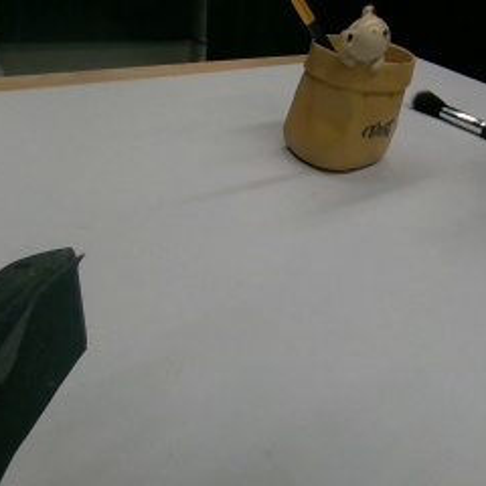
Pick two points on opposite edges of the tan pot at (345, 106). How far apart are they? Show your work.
Actual span ~ 7.2 cm
Edge pixels: (325, 169), (360, 64)
Span in pixels = sqrt((360 - 325)**2 + (169 - 64)**2) = 111 px
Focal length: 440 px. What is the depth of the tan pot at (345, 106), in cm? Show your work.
Depth = focal length * actual span / span in pixels = 440 * 7.2 / 111 = 28.5 cm
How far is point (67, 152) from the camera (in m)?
0.29
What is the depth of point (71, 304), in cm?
7.7
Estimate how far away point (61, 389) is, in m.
0.16
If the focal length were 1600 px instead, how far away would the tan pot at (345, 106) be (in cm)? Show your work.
Depth = focal length * actual span / span in pixels = 1600 * 7.2 / 111 = 103.8 cm
